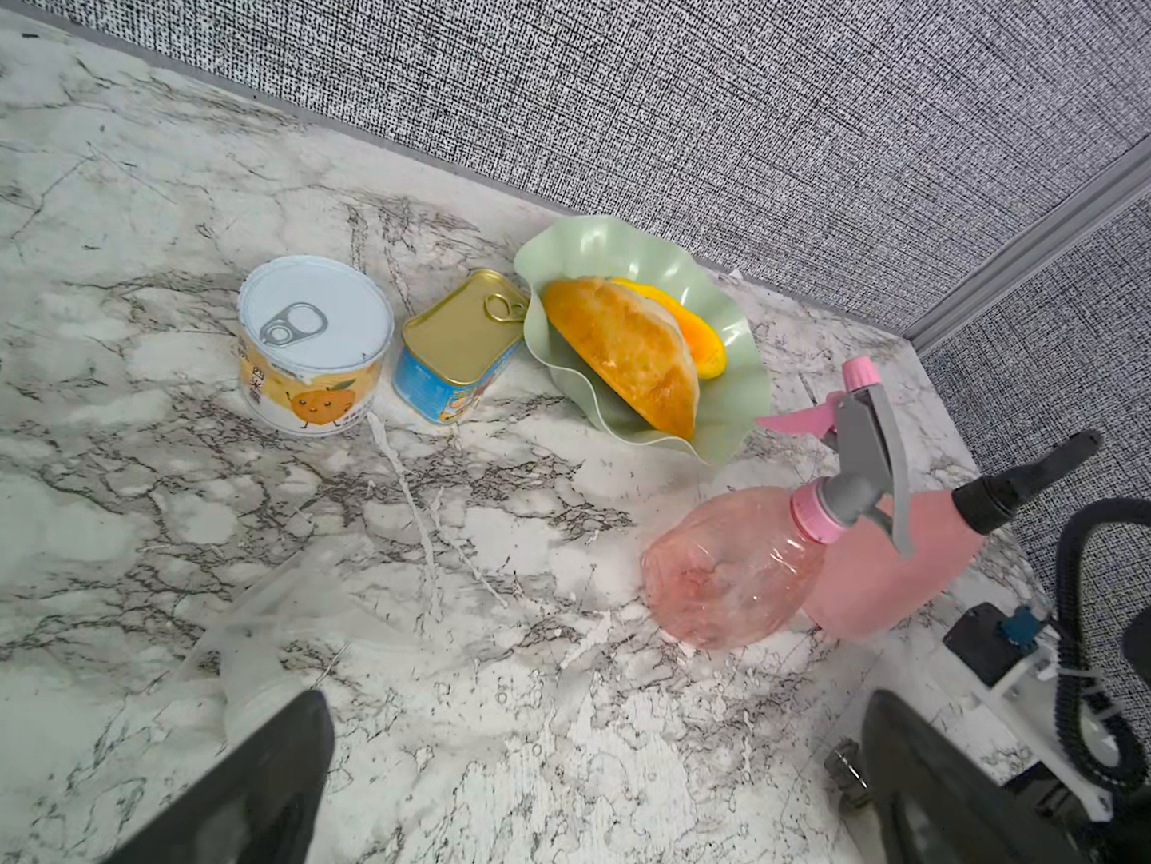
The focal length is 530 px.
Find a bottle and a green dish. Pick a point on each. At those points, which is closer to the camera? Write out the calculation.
Bottle: at (732, 570), depth: about 29.6 cm
Green dish: at (589, 244), depth: about 44.8 cm
Comparison: 29.6 < 44.8
Answer: bottle
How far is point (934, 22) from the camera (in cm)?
47.2
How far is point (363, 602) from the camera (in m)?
0.268
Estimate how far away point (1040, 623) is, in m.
0.269
